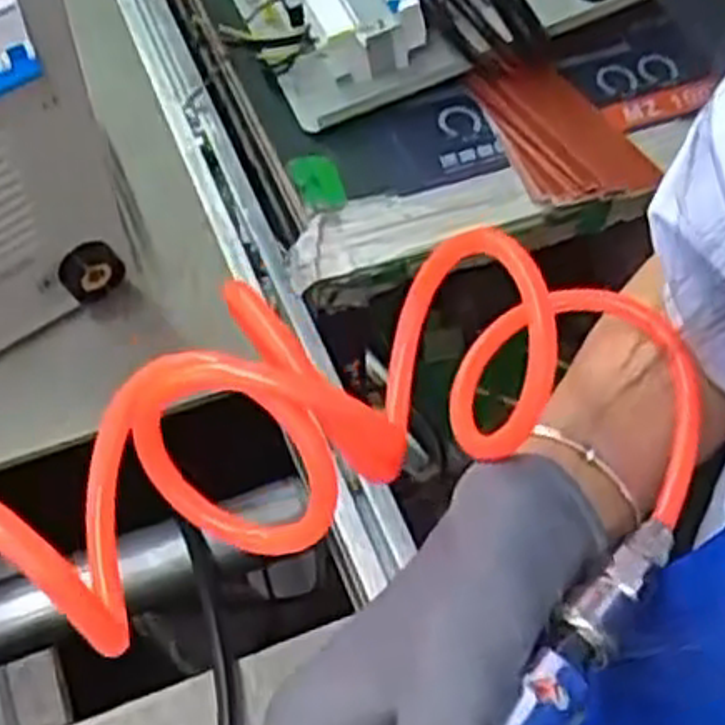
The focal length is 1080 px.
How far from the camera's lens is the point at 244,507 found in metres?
0.70

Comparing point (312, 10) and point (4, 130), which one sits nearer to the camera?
point (4, 130)

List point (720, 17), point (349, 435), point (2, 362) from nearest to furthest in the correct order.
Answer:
point (349, 435)
point (2, 362)
point (720, 17)

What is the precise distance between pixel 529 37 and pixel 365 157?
0.17 meters

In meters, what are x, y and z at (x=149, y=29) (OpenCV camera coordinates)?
(-0.180, -0.284, 0.925)

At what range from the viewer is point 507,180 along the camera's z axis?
805 mm

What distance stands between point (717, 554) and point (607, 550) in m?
0.05

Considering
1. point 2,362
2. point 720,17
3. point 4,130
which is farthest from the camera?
point 720,17

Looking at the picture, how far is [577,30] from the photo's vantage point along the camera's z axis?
2.832 feet

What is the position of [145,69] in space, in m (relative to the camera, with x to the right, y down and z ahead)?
(-0.182, -0.248, 0.920)

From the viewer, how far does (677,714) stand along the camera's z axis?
0.36 metres

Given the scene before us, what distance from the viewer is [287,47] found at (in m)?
0.83

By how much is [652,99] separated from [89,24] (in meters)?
0.46

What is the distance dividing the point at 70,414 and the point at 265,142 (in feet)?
0.84

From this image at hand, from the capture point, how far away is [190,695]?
2.025ft

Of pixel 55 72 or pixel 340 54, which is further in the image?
pixel 340 54

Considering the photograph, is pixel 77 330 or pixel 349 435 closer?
pixel 349 435

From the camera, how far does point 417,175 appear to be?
0.80 metres

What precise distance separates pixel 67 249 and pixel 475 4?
1.165ft

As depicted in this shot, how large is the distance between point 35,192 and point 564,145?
1.308 ft

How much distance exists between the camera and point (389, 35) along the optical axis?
2.585ft

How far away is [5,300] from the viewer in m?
0.70

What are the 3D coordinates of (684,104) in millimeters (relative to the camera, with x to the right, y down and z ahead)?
(259, -208, 854)
